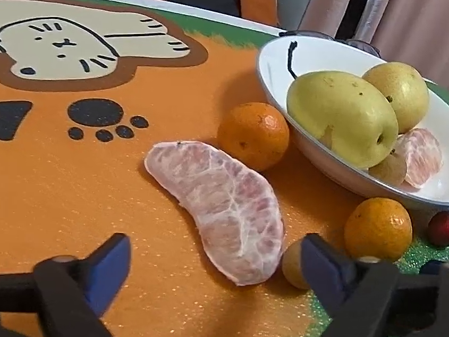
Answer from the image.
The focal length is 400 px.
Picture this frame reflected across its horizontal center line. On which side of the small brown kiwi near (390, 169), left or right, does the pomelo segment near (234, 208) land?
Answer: Left
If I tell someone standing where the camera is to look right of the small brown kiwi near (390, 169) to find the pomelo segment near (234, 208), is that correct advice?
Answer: No
